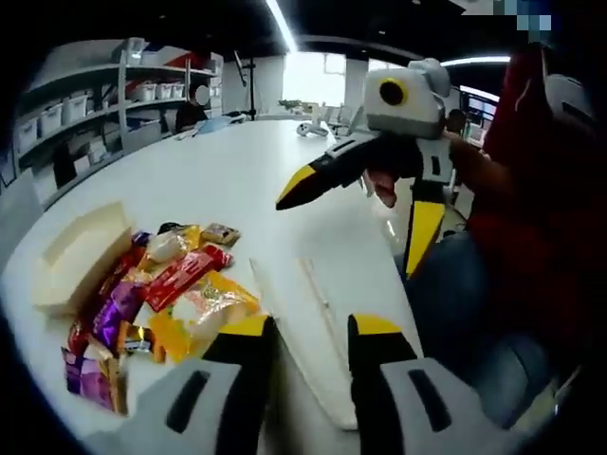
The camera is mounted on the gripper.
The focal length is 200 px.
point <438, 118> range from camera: 12.0 centimeters
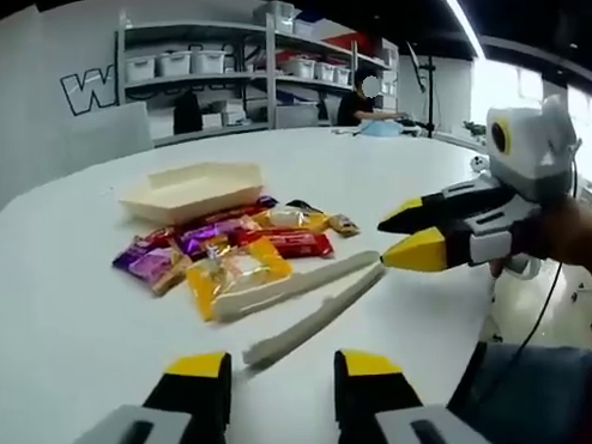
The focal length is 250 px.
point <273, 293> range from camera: 17.1 centimeters
